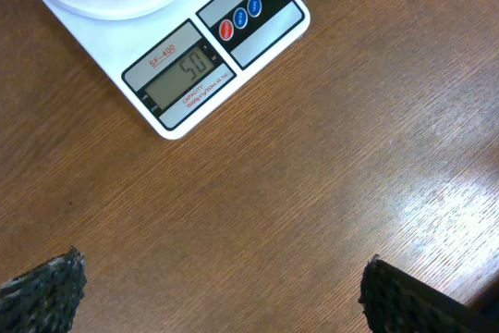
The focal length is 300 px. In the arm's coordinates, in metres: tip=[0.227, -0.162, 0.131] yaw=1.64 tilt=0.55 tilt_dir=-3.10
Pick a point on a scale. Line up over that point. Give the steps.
Scale: at (181, 50)
Where the gripper would land: (223, 227)
Offset right in the picture: about -0.032 m
Offset up in the picture: about 0.134 m
Picture right, in the arm's axes = (cos(yaw), sin(yaw)) = (cos(1.64), sin(1.64)) = (-0.069, 0.998)
Picture up, in the arm's axes = (-sin(yaw), cos(yaw)) = (-0.998, -0.069)
Move = offset right * picture right + offset up * picture up = -0.032 * (-0.069, 0.998) + 0.134 * (-0.998, -0.069) = (-0.132, -0.041) m
Target = tip + move = (0.227, -0.162) + (-0.132, -0.041) = (0.095, -0.203) m
Length of the move = sqrt((-0.132)^2 + (-0.041)^2) = 0.138 m
Lined up before the move (within 0.02 m)? 0.138 >= 0.02, so no
